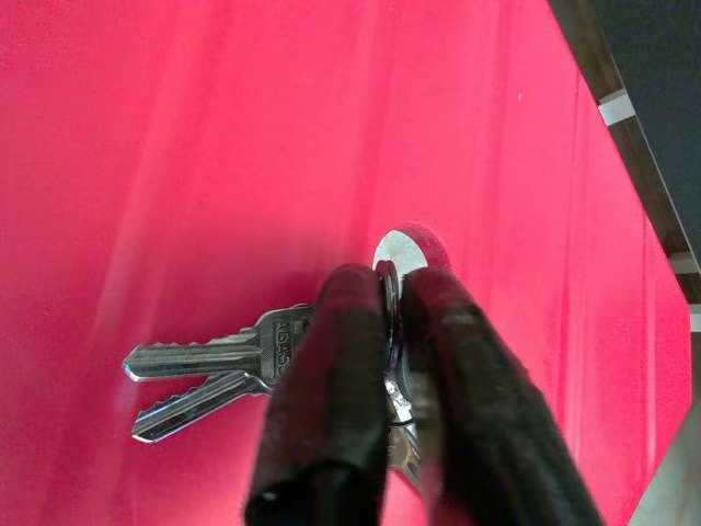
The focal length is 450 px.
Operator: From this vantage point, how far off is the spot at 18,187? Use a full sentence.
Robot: Measured from the camera, the spot at 18,187 is 7.8 centimetres away.
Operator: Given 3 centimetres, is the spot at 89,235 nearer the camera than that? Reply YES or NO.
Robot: NO
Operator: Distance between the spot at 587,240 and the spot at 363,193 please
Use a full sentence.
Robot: The spot at 587,240 and the spot at 363,193 sit about 10.8 centimetres from each other.
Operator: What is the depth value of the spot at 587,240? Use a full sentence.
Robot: In camera coordinates, the spot at 587,240 has a depth of 17.5 centimetres.
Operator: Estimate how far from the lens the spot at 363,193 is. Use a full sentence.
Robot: From where the picture was taken, the spot at 363,193 is about 11.8 centimetres away.
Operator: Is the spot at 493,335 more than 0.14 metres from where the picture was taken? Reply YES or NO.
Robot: NO
